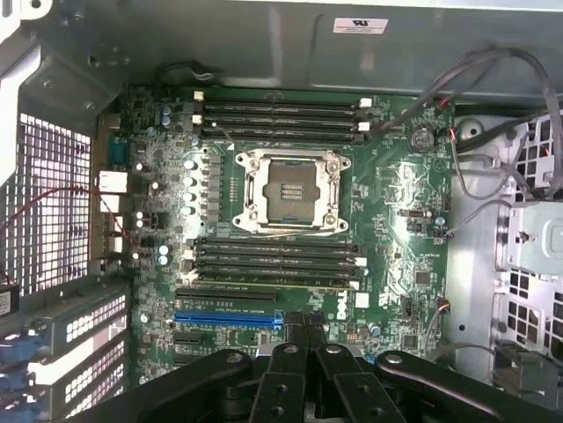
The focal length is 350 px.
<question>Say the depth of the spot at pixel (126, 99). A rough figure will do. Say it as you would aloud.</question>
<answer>Thirty-one centimetres.</answer>
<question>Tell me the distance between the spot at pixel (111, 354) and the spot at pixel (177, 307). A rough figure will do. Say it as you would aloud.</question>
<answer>Six centimetres.</answer>
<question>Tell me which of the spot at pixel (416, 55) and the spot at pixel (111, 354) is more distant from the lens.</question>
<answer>The spot at pixel (111, 354).</answer>
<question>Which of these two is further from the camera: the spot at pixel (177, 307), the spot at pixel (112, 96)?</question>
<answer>The spot at pixel (177, 307).</answer>
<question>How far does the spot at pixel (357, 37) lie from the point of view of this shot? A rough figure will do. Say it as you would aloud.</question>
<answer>Twenty-two centimetres.</answer>
